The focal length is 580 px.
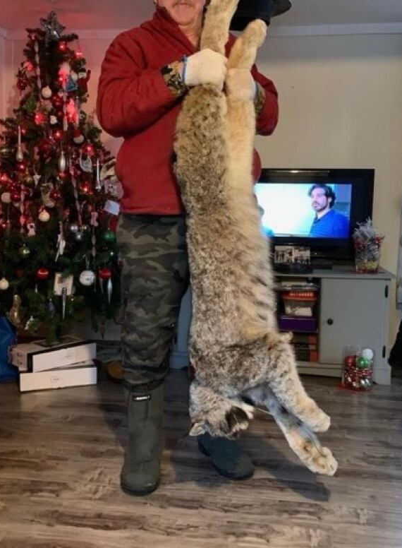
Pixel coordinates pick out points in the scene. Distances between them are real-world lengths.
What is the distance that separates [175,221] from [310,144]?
7.03ft

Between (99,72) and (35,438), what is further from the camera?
(99,72)

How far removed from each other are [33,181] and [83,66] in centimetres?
75

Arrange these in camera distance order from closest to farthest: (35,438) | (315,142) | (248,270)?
(248,270), (35,438), (315,142)

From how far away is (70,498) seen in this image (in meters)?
1.89

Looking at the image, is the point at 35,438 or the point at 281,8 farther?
the point at 281,8

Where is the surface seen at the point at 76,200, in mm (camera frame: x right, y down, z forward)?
(-706, -418, 3258)

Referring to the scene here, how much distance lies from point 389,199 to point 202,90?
2383 mm

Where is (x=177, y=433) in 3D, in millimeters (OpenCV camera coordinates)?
(-98, 656, 2418)

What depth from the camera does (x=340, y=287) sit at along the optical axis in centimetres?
327

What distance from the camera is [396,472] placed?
2.15 meters

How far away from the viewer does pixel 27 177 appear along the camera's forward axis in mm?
3227

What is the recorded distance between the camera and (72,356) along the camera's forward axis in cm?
310

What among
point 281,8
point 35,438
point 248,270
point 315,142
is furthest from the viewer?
point 315,142

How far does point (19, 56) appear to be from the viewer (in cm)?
381

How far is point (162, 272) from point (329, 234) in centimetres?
199

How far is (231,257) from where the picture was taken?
1.69m

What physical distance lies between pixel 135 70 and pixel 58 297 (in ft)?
5.65

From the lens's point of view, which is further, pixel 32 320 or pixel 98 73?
pixel 98 73

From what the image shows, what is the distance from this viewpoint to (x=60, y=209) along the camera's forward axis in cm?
323

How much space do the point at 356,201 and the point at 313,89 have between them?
765 mm

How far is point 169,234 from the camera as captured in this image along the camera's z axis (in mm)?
1831

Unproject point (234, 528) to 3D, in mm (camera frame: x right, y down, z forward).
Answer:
(98, 753, 1750)
